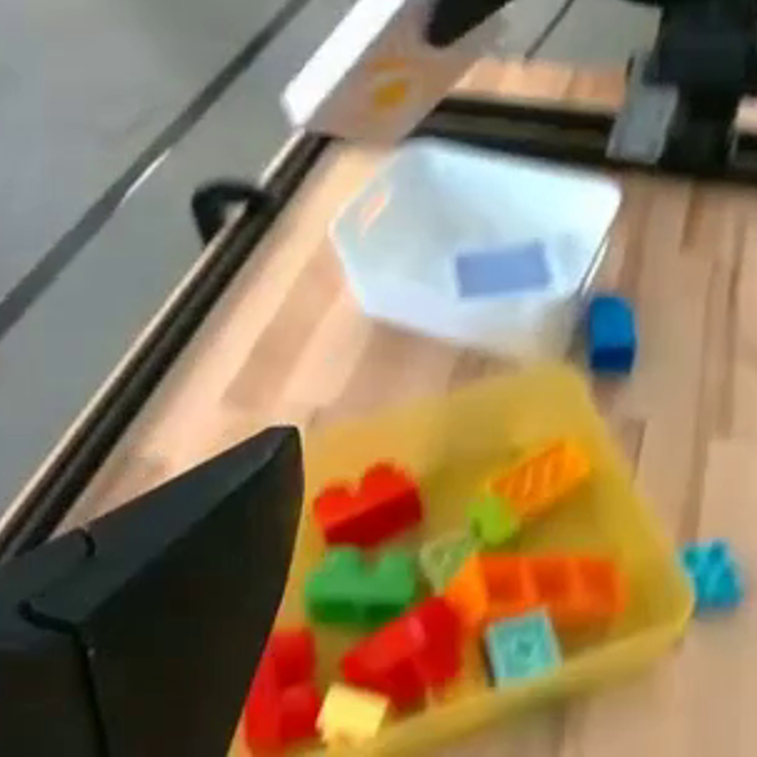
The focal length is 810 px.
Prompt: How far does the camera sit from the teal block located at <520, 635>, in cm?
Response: 42.5 cm.

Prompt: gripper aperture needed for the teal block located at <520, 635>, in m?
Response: 0.038 m.

